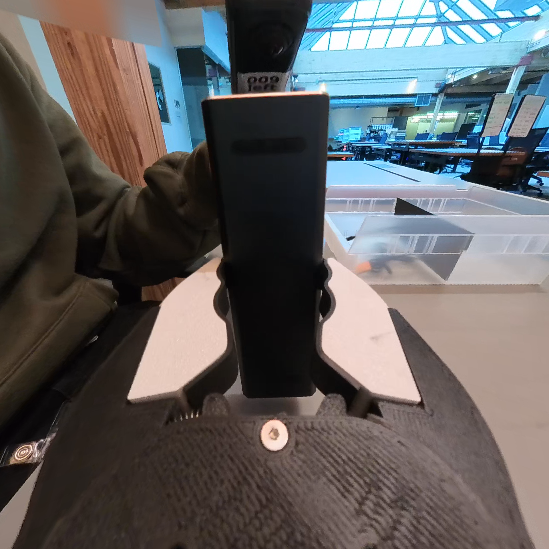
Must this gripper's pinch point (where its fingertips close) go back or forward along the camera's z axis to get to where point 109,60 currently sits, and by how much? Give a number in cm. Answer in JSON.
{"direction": "forward", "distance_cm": 44.6}

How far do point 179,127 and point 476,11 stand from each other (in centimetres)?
617.3

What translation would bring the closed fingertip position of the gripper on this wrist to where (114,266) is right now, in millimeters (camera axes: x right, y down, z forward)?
(-210, -2, 158)

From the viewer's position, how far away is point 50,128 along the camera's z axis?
264mm

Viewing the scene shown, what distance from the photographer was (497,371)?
0.20 meters

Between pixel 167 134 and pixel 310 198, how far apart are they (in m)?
5.18

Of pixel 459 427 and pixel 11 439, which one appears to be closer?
pixel 459 427

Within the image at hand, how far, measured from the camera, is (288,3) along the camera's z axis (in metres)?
0.12

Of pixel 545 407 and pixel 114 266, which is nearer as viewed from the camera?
pixel 545 407

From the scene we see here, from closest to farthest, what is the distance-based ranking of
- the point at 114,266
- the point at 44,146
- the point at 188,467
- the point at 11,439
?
1. the point at 188,467
2. the point at 11,439
3. the point at 44,146
4. the point at 114,266

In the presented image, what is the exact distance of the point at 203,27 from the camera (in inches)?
157.77

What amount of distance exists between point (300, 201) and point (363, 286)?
0.05 m

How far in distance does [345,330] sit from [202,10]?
20.047 ft

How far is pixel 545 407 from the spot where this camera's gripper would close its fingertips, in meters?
0.24

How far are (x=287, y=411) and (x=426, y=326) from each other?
0.18 metres

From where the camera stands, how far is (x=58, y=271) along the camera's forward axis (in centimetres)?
25.2

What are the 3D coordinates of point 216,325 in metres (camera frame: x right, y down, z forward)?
(-0.021, 0.018, 0.082)

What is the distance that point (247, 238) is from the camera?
0.11m

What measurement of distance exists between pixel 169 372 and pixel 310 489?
0.05 m

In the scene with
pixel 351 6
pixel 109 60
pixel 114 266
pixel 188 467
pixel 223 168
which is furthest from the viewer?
pixel 351 6

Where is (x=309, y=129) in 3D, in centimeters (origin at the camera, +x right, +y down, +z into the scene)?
(1.4, -5.7, 9.1)

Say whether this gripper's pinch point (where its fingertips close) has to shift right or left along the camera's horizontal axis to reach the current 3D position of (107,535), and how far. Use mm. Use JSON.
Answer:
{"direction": "left", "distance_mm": 28}

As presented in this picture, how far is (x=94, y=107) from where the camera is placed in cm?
64.2

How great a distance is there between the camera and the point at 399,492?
0.04m

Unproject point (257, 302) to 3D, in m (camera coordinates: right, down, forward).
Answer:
(-0.009, 0.015, 0.123)

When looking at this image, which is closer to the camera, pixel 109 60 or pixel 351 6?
pixel 109 60

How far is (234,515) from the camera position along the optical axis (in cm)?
4.0
